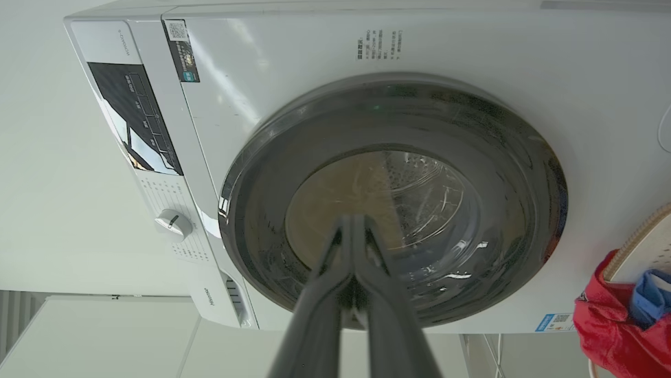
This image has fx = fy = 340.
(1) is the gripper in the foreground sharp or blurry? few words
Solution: Blurry, out of focus
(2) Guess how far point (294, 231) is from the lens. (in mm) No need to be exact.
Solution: 530 mm.
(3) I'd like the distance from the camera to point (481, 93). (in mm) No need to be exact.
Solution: 351 mm.
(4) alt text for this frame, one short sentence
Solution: A gripper points at the round glass door of a white front-loading washing machine, seen sideways.
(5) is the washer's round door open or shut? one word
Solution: Shut
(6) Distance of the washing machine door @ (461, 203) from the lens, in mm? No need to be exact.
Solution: 517 mm.
